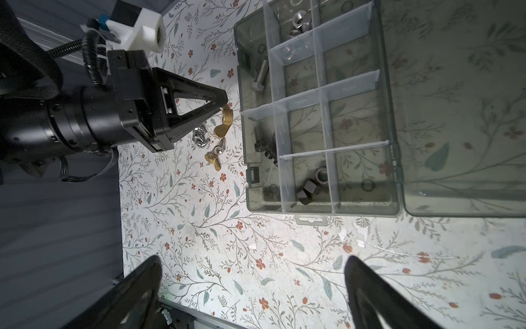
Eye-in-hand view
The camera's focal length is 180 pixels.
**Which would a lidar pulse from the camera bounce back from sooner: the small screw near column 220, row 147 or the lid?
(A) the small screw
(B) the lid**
B

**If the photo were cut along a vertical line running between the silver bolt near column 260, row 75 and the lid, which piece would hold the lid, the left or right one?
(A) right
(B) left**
A

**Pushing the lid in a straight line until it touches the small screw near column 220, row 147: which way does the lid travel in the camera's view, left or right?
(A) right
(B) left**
B

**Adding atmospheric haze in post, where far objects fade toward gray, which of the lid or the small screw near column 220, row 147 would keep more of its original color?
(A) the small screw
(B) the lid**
B

